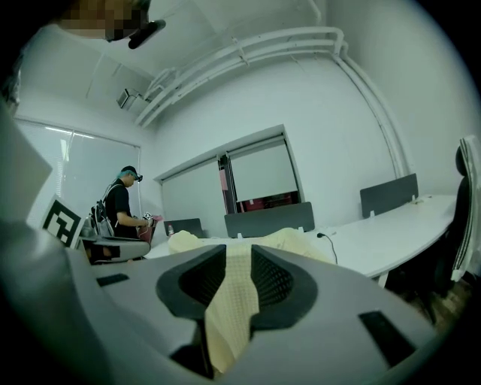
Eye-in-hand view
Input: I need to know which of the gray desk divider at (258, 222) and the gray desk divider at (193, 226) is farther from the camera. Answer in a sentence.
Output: Out of the gray desk divider at (258, 222) and the gray desk divider at (193, 226), the one further from the camera is the gray desk divider at (193, 226).
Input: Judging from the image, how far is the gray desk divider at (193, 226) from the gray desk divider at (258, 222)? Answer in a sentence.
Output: Taking depth into account, the gray desk divider at (193, 226) and the gray desk divider at (258, 222) are 78cm apart.
